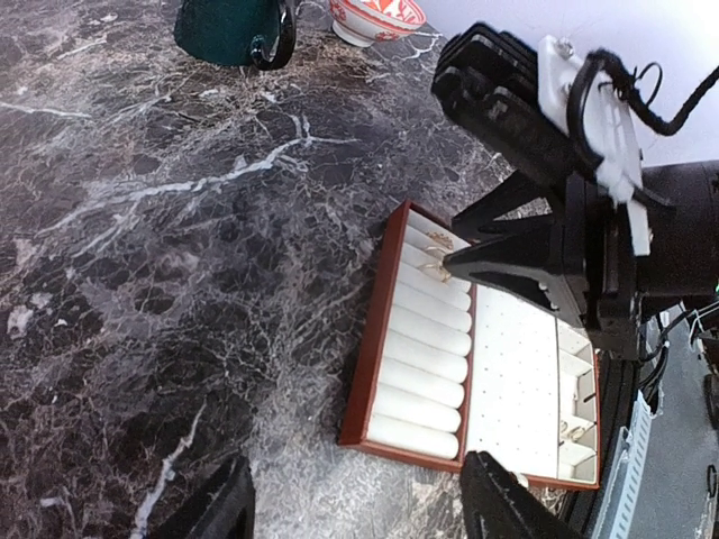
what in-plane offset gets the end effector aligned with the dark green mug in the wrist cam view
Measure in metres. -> The offset is 0.094 m to the left and 0.151 m up.
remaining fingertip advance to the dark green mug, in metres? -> That'd be 0.223 m.
